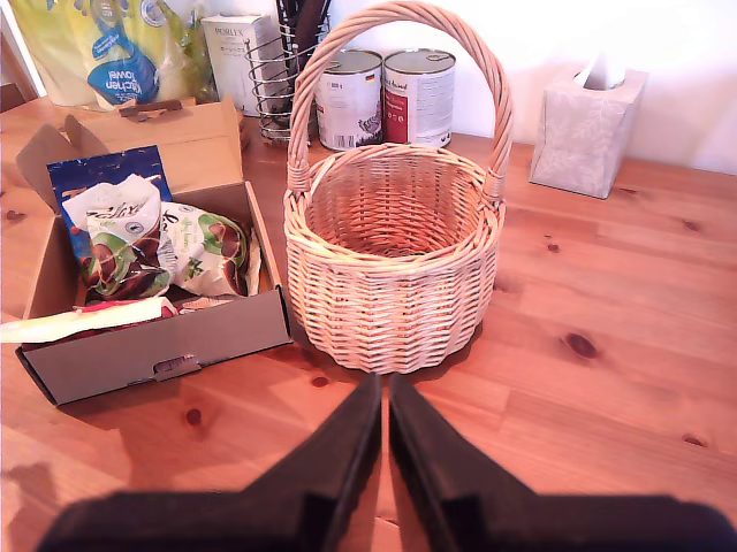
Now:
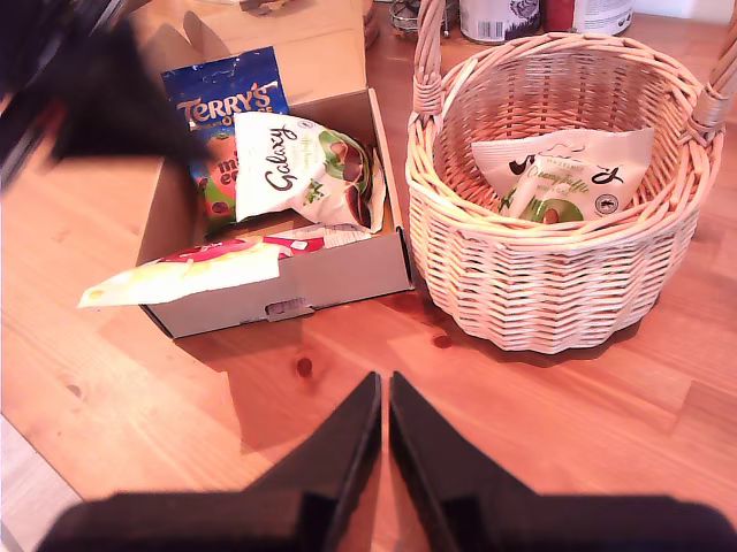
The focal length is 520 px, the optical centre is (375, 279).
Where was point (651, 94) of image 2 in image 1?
[460, 187]
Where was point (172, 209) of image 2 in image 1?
[56, 284]
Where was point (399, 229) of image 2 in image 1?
[278, 287]
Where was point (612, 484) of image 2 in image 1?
hidden
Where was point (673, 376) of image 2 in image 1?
[496, 388]
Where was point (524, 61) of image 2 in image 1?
[369, 162]
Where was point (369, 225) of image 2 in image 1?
[246, 294]
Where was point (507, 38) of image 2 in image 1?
[357, 147]
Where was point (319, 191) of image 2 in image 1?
[199, 267]
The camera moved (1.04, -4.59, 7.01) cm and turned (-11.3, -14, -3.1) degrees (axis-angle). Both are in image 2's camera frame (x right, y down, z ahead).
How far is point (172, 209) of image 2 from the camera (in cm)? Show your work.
In image 1: (56, 284)
Lens distortion: small
With the camera's turn undone = (56, 284) rotated by (11.3, 14, 3.1) degrees = (210, 172)
Disparity in x = 210 - 172 = 38 px
Pixels from centre = 210 - 375 = -165 px
Depth = (focal length * move right - pixels from centre * move ahead) / disparity = (520 * 1.04 - (-165) * 7.01) / 38 = (540.8 - (-1156.65)) / 38 = 1697.45 / 38 = 44.7 cm
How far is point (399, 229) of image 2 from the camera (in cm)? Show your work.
In image 1: (278, 287)
Lens distortion: small
With the camera's turn undone = (278, 287) rotated by (11.3, 14, 3.1) degrees = (409, 182)
Disparity in y = 182 - 229 = -47 px
Pixels from centre = 182 - 279 = -97 px
Depth = (focal length * move down - pixels from centre * move ahead) / disparity = (520 * (-4.59) - (-97) * 7.01) / (-47) = (-2386.8 - (-679.97)) / (-47) = -1706.83 / (-47) = 36.3 cm
